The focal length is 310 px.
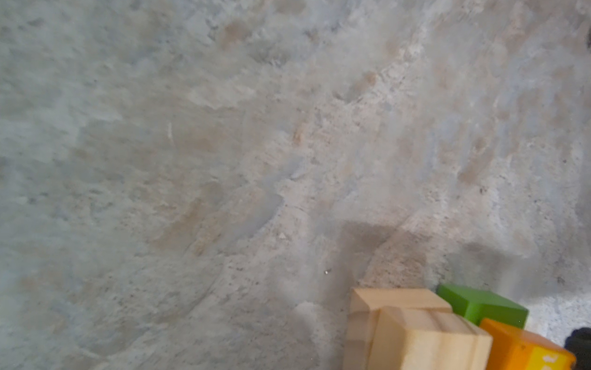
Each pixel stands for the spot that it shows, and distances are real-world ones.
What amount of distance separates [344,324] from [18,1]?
0.389 ft

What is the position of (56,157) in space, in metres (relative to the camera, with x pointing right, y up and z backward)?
(-0.059, 0.006, -0.082)

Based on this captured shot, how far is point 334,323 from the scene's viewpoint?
0.338ft

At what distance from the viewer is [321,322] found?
0.102 m

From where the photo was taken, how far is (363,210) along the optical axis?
0.337 feet

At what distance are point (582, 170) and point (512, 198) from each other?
0.038 m

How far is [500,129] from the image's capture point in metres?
0.113

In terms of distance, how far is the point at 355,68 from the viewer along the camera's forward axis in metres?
0.099

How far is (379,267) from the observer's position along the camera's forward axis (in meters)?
0.106

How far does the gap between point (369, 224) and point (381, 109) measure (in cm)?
3.6

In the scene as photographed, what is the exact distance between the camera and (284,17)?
0.304ft

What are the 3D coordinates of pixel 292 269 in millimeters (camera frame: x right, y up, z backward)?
(-1, -26, -98)

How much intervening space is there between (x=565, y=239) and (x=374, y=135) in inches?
3.97

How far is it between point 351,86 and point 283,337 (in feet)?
0.254

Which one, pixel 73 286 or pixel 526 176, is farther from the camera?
pixel 526 176

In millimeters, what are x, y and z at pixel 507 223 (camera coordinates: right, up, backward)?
(84, -14, -118)

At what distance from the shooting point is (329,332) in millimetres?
103

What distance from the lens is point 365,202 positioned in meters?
0.103

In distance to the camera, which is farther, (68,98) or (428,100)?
(428,100)
